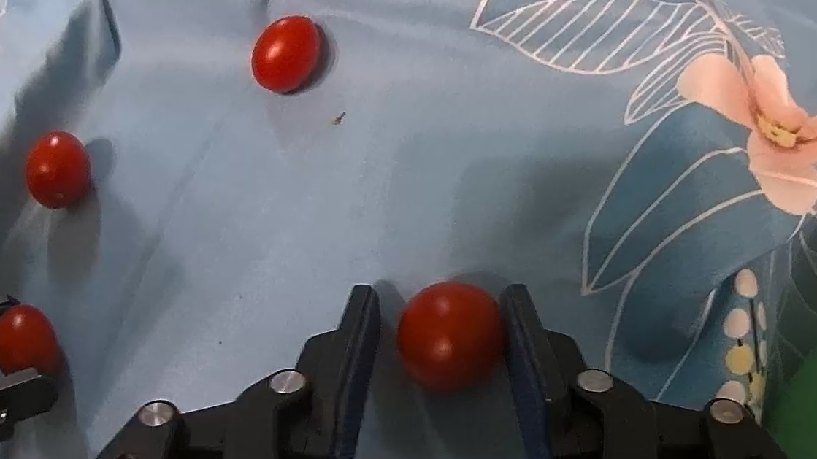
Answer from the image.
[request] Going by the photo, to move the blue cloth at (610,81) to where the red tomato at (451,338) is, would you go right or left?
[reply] left
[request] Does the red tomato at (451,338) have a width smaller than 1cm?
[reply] No.
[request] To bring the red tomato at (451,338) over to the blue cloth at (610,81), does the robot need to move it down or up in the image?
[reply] up
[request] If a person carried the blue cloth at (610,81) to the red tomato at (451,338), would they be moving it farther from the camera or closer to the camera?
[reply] closer
